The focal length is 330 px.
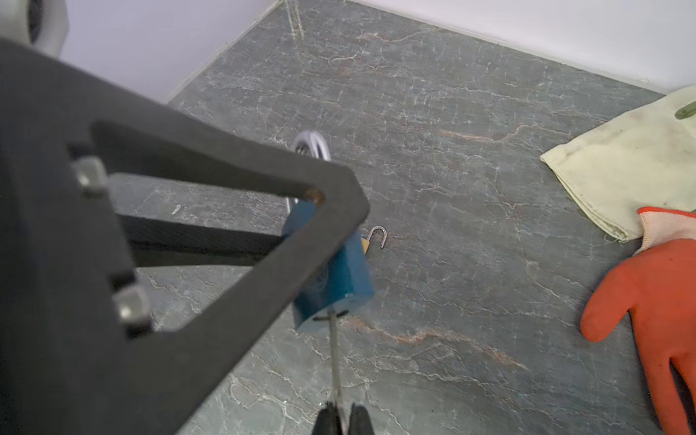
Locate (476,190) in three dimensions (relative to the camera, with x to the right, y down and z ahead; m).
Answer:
(0.154, -0.029, 0.410)

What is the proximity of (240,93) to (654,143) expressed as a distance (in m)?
0.56

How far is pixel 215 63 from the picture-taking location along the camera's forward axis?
588 millimetres

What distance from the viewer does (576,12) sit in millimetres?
486

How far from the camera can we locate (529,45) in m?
0.53

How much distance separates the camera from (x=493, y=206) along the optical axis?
397mm

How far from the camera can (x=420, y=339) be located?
1.082 feet

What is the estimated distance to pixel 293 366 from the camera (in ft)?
1.07

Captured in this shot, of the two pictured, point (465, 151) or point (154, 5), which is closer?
point (465, 151)

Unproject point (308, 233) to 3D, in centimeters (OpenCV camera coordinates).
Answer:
(-0.9, 0.4, 8.0)

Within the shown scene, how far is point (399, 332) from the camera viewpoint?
1.097 ft

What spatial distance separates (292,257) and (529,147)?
444 millimetres

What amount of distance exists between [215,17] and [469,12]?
0.43 meters

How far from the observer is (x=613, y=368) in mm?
303

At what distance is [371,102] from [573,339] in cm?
37.0

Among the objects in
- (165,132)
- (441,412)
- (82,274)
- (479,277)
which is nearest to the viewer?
(82,274)

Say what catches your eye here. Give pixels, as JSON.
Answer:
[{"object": "thin silver key", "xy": [335, 358]}]

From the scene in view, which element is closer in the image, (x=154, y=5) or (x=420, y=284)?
(x=420, y=284)
